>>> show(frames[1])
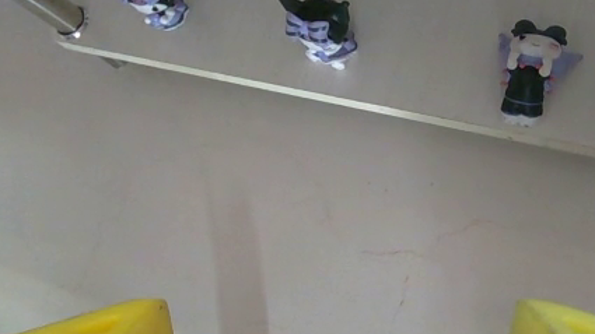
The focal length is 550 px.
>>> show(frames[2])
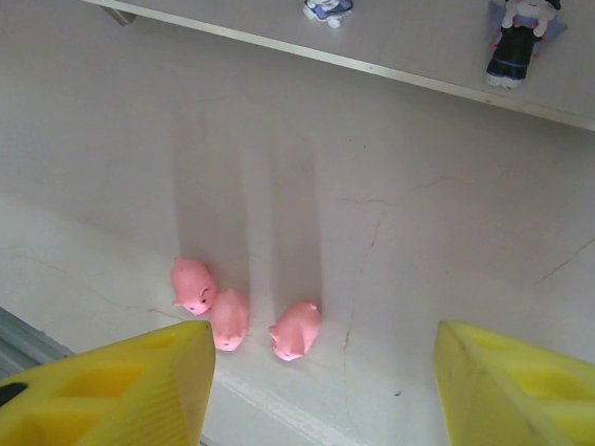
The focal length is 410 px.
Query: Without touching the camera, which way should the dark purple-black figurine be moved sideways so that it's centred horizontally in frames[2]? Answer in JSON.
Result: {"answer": "left"}
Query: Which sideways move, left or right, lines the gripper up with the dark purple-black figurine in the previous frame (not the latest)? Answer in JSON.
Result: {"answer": "right"}
